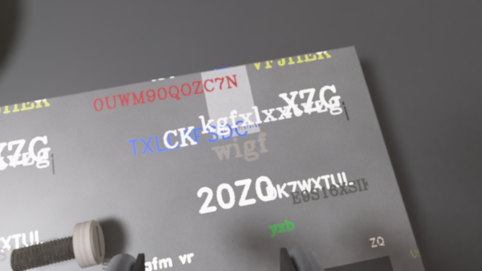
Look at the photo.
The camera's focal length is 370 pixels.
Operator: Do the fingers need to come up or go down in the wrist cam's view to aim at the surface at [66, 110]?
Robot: up
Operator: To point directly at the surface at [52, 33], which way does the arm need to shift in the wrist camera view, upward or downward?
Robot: up
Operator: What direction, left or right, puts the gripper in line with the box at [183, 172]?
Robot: left
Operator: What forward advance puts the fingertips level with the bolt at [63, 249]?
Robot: 4.4 cm
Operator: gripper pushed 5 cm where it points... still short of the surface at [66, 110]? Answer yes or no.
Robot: yes
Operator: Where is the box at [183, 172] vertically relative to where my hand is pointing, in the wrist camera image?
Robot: up by 0.8 cm
